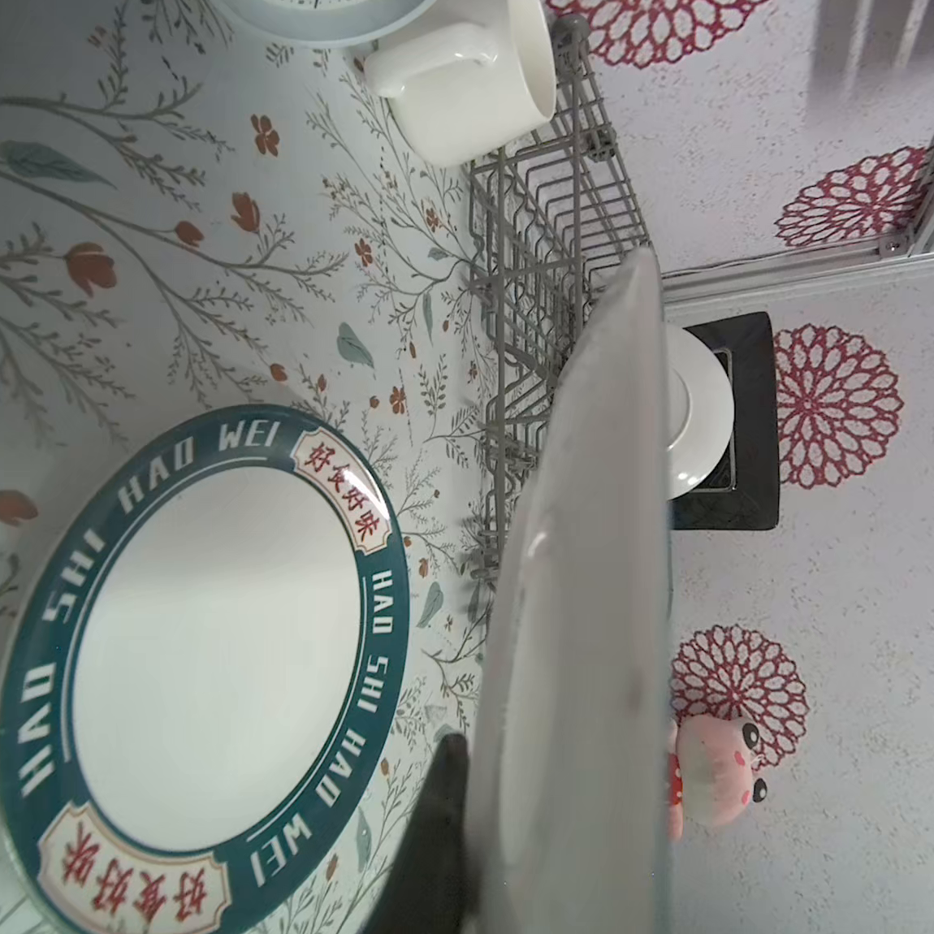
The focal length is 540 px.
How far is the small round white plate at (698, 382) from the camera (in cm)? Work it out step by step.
True size ≈ 13.2 cm
Edge pixels: (699, 340), (701, 481)
Size in the image = √((701 - 699)² + (481 - 340)²) = 141 px
Depth = focal length × true size / size in the image = 540 × 13.2 / 141 = 50.6 cm
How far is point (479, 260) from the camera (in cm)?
40.9
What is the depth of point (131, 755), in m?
0.169
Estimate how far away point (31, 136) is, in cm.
15.6
